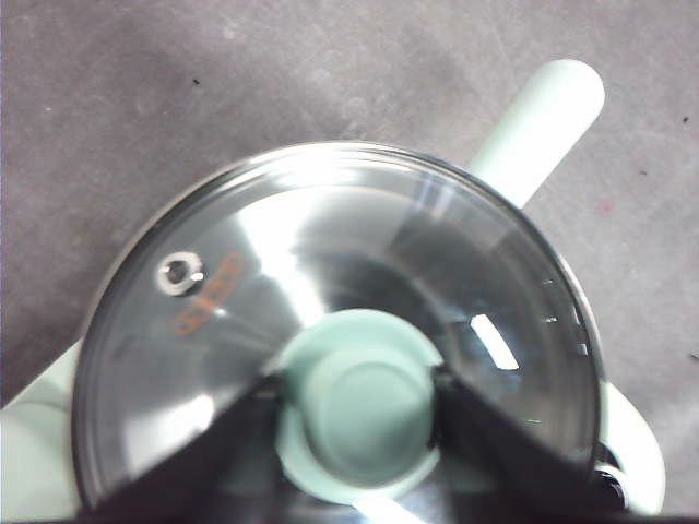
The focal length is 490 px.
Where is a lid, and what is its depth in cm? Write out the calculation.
Location: (345, 268)
Edges: (87, 332), (593, 332)
Apparent size = 593 - 87 = 506 px
Physical size ≈ 15.3 cm
Distance = focal length × physical size / apparent size = 490 × 15.3 / 506 = 14.8 cm
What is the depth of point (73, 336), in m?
0.275
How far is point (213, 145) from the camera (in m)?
0.300
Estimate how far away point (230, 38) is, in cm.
31.1
